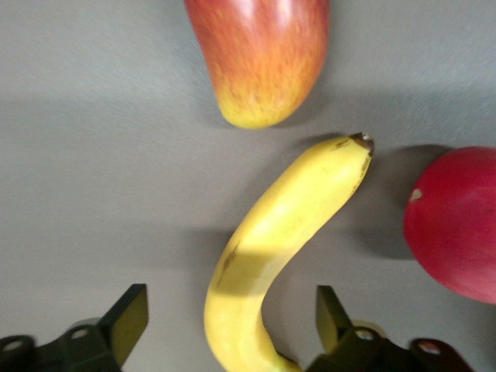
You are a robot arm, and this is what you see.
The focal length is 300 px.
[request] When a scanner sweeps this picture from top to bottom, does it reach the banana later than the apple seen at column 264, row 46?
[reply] yes
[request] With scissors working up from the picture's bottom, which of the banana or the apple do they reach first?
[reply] the banana
